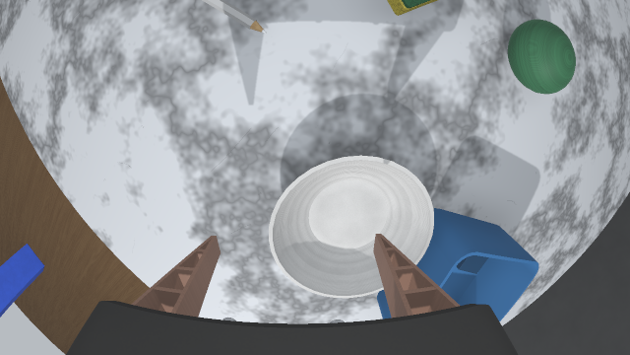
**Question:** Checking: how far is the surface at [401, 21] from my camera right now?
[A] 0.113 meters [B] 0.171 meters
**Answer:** [B] 0.171 meters

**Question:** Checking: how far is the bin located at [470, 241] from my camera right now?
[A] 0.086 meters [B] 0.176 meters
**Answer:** [B] 0.176 meters

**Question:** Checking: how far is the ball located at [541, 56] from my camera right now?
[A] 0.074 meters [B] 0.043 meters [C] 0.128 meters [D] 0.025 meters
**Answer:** [C] 0.128 meters

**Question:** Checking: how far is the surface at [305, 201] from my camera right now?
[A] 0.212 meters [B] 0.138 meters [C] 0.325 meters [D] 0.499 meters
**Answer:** [A] 0.212 meters

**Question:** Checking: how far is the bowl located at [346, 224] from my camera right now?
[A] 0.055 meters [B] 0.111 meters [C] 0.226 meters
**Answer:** [C] 0.226 meters

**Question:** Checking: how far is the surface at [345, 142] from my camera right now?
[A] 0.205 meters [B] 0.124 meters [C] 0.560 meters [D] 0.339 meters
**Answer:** [A] 0.205 meters

